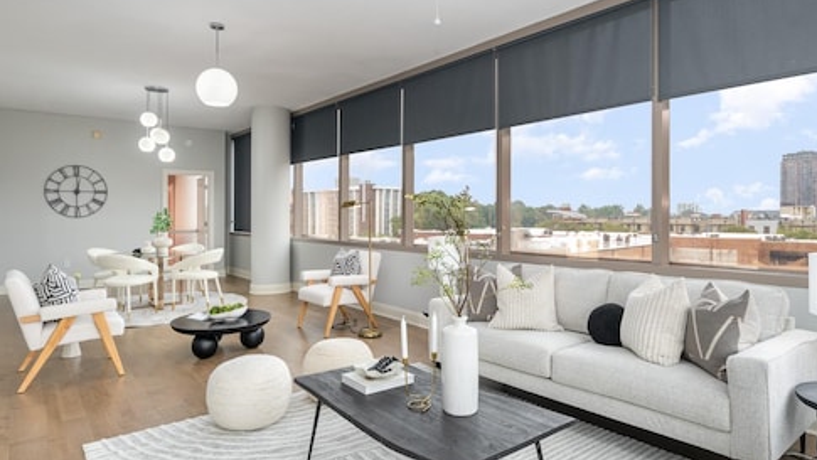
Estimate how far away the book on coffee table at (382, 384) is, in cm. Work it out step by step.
Edge pixels: (341, 382), (414, 382)
Real size ≈ 34.6 cm
Size in pixels = 414 - 341 = 73 px
Focal length ≈ 520 px
Distance = focal length × real size / size in pixels = 520 × 34.6 / 73 = 246.5 cm
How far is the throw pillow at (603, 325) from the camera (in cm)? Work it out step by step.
Edge pixels: (606, 303), (606, 346)
Real size ≈ 25.7 cm
Size in pixels = 346 - 303 = 43 px
Distance = focal length × real size / size in pixels = 520 × 25.7 / 43 = 310.8 cm
